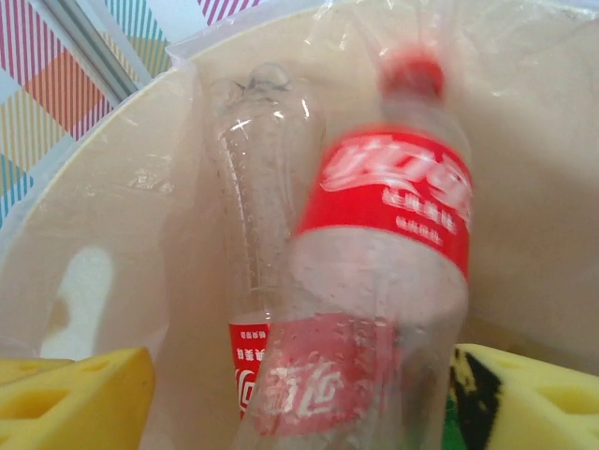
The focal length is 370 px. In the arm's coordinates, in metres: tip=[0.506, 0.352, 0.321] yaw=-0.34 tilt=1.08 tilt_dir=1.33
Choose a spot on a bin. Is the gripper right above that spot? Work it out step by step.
Bin: at (113, 187)
Going straight down, the gripper lands at: (301, 365)
Gap right in the image ≈ -0.088 m
Gap up in the image ≈ 0.087 m
Image right, in the arm's axes = (cos(yaw), sin(yaw)) = (cos(-0.34), sin(-0.34)) = (0.943, -0.333)
Image up, in the arm's axes = (-sin(yaw), cos(yaw)) = (0.333, 0.943)
Move = gap right × image right + gap up × image up = -0.088 × (0.943, -0.333) + 0.087 × (0.333, 0.943) = (-0.054, 0.111) m
Target = tip + move = (0.506, 0.352) + (-0.054, 0.111) = (0.452, 0.463) m
Distance to move = √((-0.054)² + 0.111²) = 0.123 m
Lined up (within 0.02 m)? 0.123 ≥ 0.02, so no
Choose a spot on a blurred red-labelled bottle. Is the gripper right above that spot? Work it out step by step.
Blurred red-labelled bottle: at (393, 244)
Going straight down, the gripper lands at: (301, 365)
Gap right in the image ≈ 0.027 m
Gap up in the image ≈ 0.031 m
Image right, in the arm's axes = (cos(yaw), sin(yaw)) = (cos(-0.34), sin(-0.34)) = (0.943, -0.333)
Image up, in the arm's axes = (-sin(yaw), cos(yaw)) = (0.333, 0.943)
Move = gap right × image right + gap up × image up = 0.027 × (0.943, -0.333) + 0.031 × (0.333, 0.943) = (0.036, 0.020) m
Target = tip + move = (0.506, 0.352) + (0.036, 0.020) = (0.542, 0.372) m
Distance to move = √(0.036² + 0.020²) = 0.041 m
Lined up (within 0.02 m)? 0.041 ≥ 0.02, so no
